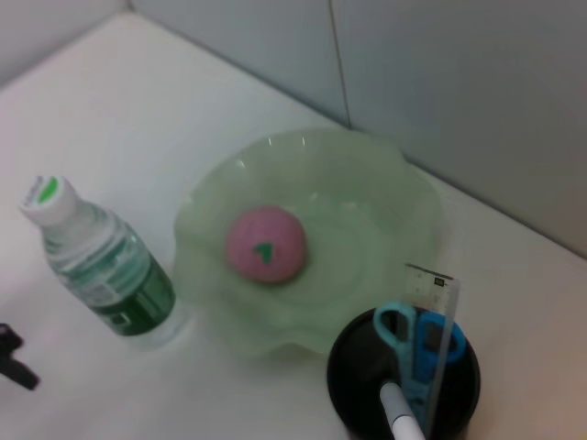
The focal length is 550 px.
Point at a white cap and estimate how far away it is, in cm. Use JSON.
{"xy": [51, 199], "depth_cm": 33.1}
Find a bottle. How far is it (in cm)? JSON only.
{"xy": [96, 256], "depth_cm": 36.6}
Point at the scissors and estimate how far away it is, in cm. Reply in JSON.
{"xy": [416, 359], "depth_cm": 32.5}
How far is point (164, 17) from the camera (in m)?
0.72
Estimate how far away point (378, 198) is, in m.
0.47
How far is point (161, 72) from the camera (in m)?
0.68
